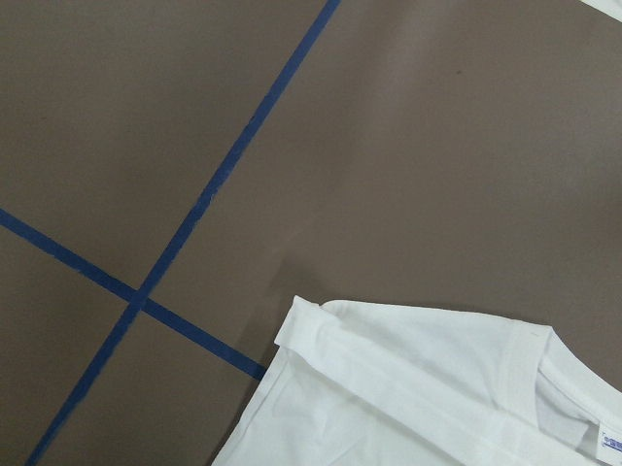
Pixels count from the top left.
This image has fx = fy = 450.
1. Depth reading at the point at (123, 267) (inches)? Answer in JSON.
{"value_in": 13.0}
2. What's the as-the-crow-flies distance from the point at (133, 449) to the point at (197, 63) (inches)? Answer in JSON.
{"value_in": 11.5}
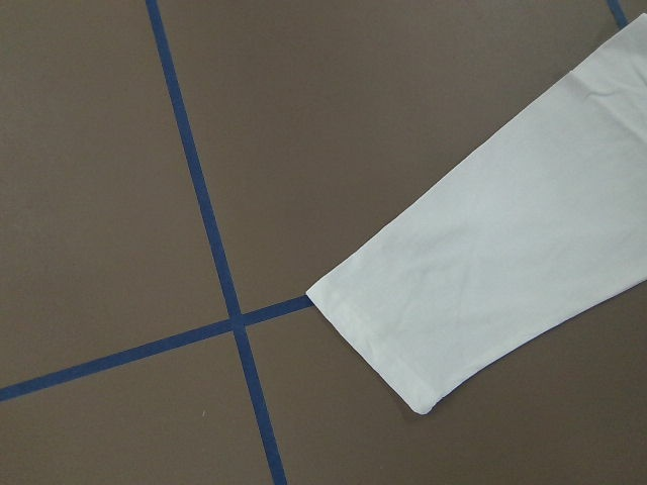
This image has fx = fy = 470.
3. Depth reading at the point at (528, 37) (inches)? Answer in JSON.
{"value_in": 16.3}
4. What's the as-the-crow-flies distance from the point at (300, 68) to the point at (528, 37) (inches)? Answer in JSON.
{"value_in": 8.0}
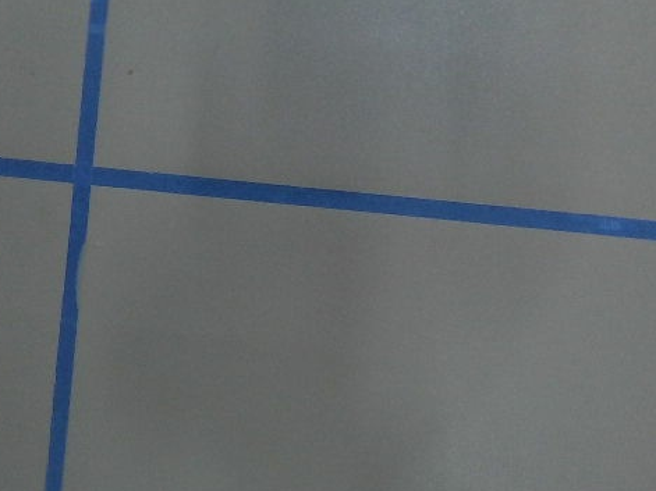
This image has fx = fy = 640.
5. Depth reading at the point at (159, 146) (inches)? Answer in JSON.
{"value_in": 13.7}
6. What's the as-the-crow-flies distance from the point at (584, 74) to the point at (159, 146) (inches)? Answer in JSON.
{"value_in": 8.9}
